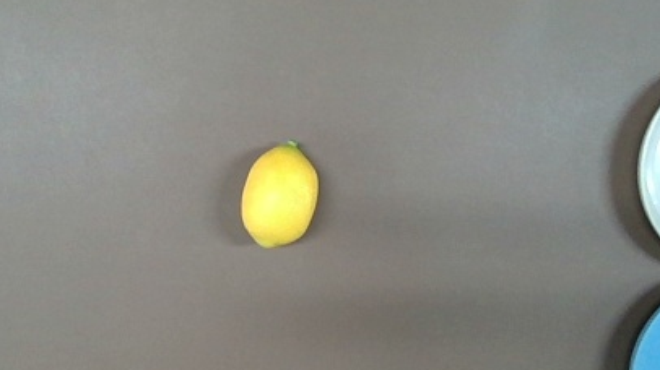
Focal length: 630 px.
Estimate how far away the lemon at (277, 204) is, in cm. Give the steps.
Actual size ≈ 9.0 cm
Endpoints: (271, 246), (288, 142)
Size in pixels = √((288 − 271)² + (246 − 142)²) = 105 px
Distance from the camera = focal length × actual size ÷ size in pixels = 630 × 9.0 ÷ 105 = 54.0 cm
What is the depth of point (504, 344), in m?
0.604
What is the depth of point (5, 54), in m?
0.548
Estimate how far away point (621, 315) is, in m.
0.606
